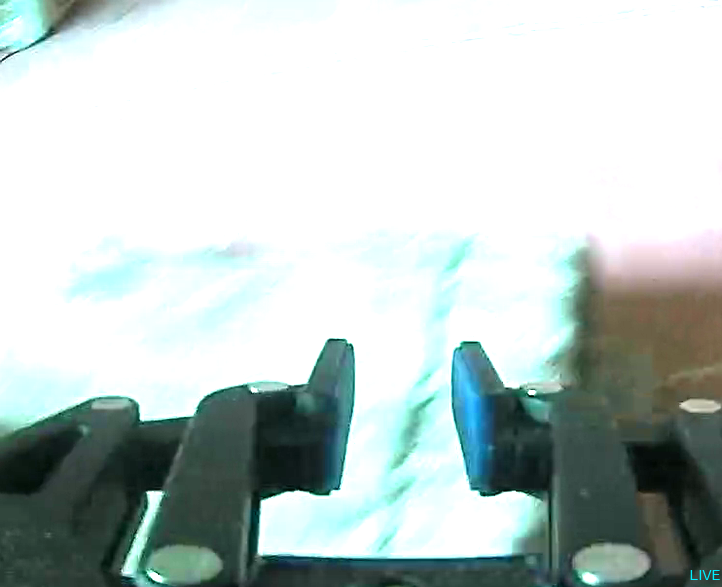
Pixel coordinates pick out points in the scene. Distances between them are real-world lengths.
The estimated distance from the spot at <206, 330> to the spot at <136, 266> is 3 in.
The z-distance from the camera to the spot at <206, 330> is 11 in.
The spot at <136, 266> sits 13 in from the camera.
